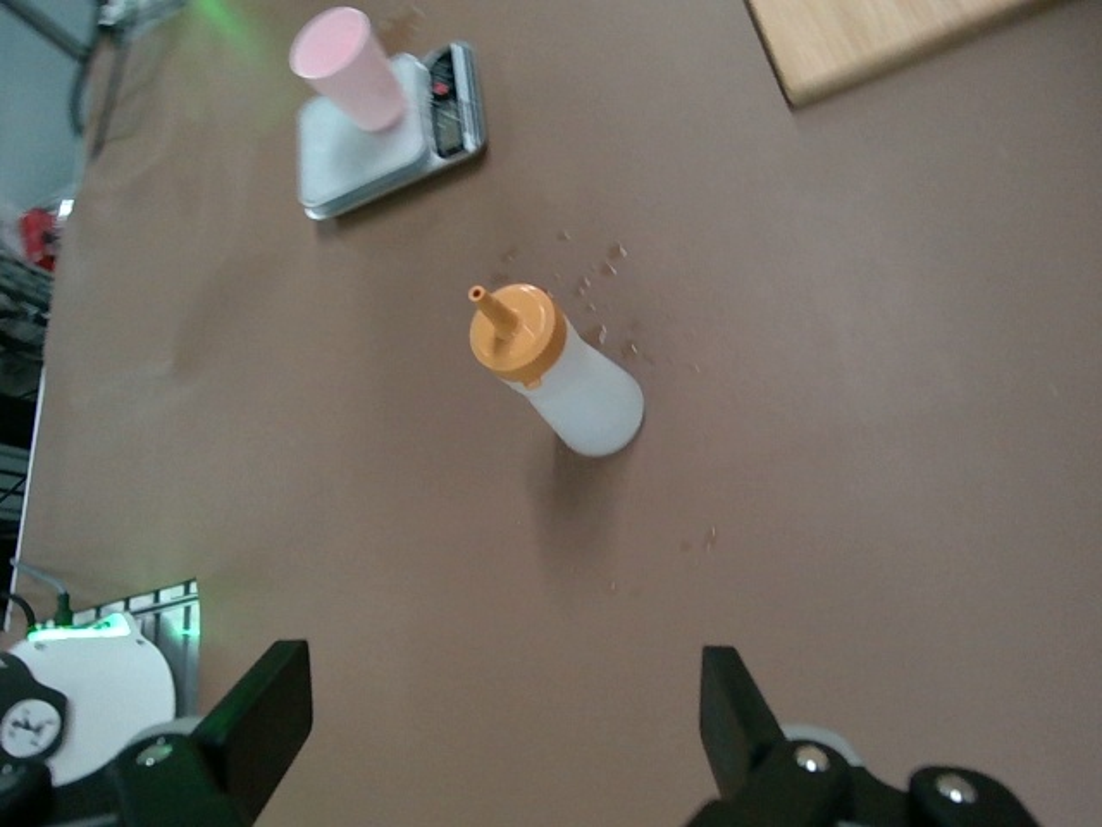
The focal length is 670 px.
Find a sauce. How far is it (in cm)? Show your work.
Location: (551, 371)
Opposite edges: (521, 394), (579, 335)
Apparent size = sqrt((579 - 521)^2 + (394 - 335)^2) = 83 px
Real size ≈ 4.7 cm
Distance from the camera = focal length * real size / apparent size = 670 * 4.7 / 83 = 37.9 cm
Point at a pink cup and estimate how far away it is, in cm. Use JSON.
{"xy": [338, 61], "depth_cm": 57.5}
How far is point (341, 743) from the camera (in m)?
0.512
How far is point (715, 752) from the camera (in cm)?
13.5
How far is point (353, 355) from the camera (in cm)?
62.6
